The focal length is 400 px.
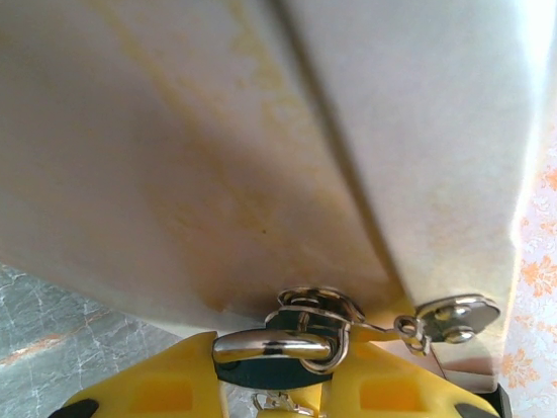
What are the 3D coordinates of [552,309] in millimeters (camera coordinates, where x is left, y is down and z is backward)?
(-390, 142, -569)

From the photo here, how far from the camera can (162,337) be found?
207mm

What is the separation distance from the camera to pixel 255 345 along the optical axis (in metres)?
0.068

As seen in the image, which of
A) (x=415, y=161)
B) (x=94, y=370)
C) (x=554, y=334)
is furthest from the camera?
(x=554, y=334)

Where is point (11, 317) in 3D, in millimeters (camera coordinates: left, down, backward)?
(99, 40, -143)

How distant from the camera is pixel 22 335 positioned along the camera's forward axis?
0.147 metres

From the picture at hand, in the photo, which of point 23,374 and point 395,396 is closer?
point 395,396

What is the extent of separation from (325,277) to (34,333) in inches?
5.34

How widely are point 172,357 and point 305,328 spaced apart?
0.028m

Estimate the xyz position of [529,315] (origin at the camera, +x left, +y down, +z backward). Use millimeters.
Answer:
(-366, 155, -583)

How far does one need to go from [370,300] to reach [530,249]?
2.059 feet

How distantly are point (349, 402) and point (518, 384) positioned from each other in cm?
65.9

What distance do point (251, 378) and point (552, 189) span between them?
2.140ft

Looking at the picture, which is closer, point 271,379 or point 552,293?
point 271,379

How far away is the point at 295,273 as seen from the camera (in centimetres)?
7.2

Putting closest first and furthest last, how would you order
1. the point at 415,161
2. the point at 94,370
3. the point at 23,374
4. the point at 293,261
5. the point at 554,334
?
the point at 415,161 < the point at 293,261 < the point at 23,374 < the point at 94,370 < the point at 554,334

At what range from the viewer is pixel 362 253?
0.209 ft

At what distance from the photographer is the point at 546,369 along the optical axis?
56.7 centimetres

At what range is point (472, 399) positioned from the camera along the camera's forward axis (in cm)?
6.5

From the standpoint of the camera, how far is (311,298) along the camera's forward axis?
0.077m

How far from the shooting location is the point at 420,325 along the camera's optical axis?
79mm

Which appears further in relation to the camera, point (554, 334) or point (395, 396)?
point (554, 334)

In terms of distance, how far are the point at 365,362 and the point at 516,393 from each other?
0.651 meters
